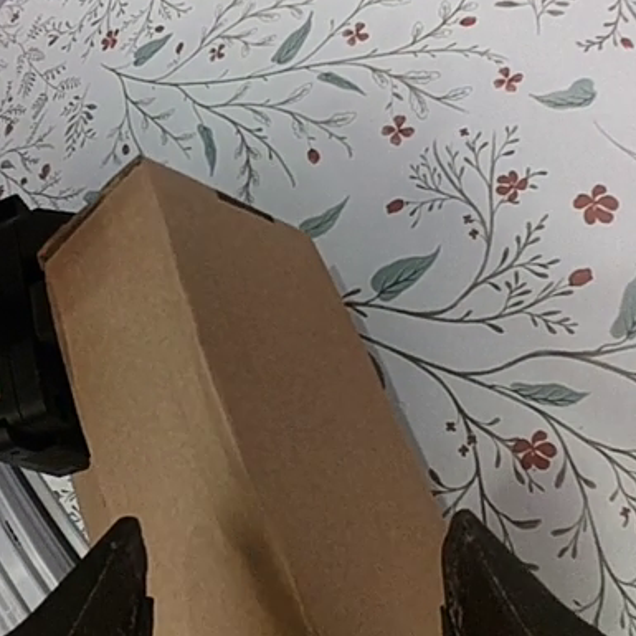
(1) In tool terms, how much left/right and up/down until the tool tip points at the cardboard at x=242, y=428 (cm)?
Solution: left 1.0 cm and up 0.6 cm
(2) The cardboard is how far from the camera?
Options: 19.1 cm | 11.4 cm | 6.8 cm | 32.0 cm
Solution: 11.4 cm
